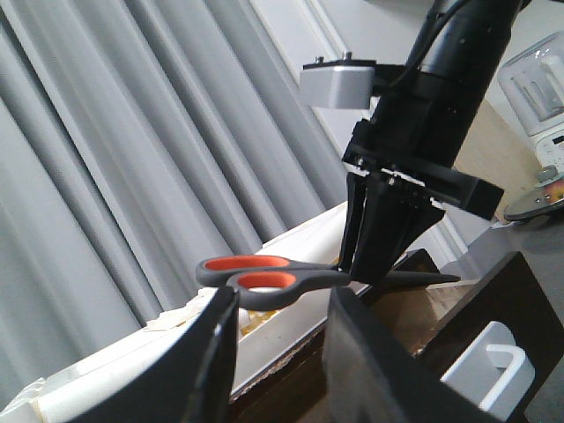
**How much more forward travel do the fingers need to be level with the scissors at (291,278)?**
5.3 inches

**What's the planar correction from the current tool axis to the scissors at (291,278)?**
right by 0.3 inches, down by 2.8 inches

